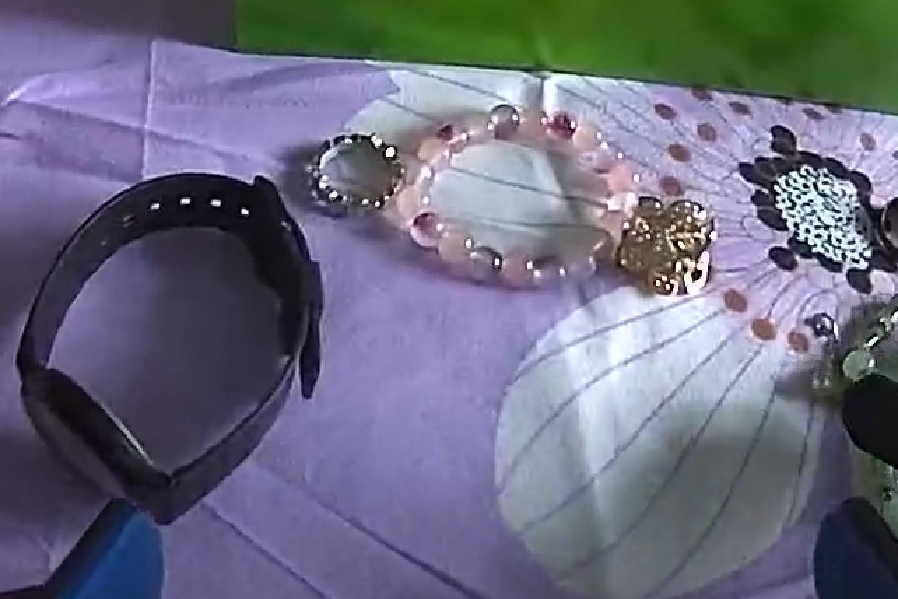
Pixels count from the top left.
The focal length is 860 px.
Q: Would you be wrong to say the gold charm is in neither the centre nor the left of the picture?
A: no
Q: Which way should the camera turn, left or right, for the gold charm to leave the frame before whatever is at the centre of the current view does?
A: left
